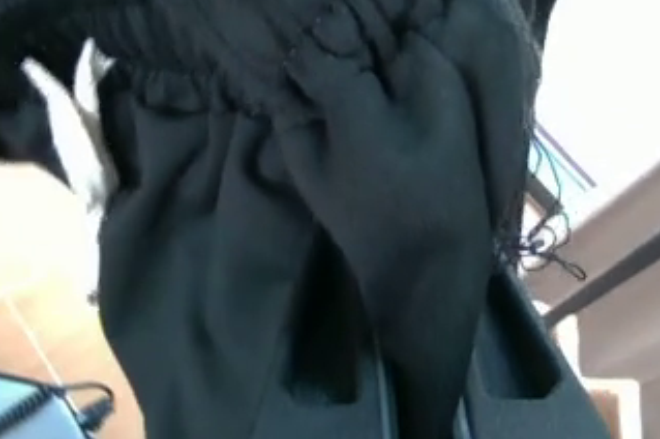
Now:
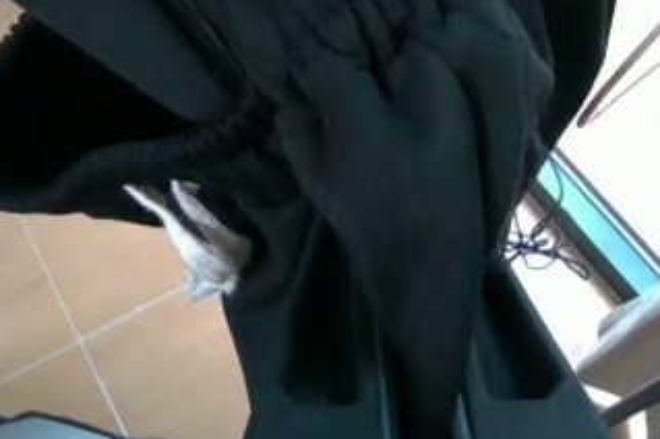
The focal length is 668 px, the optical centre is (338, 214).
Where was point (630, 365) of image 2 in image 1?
[559, 275]
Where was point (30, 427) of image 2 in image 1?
out of view
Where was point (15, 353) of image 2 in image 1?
out of view
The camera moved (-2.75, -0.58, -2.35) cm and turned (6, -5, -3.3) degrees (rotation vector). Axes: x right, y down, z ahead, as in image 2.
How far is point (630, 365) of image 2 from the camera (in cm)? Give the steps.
Match in image 1: (559, 275)
Lens distortion: small
With the camera's turn undone = (559, 275) rotated by (-6, 5, 3.3) degrees = (624, 365)
Shift in x = 624 - 630 = -6 px, too small to triangulate
Estimated depth: about 111.9 cm
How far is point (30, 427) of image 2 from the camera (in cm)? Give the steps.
Match in image 1: out of view, so can't triangulate
Estimated depth: about 92.5 cm
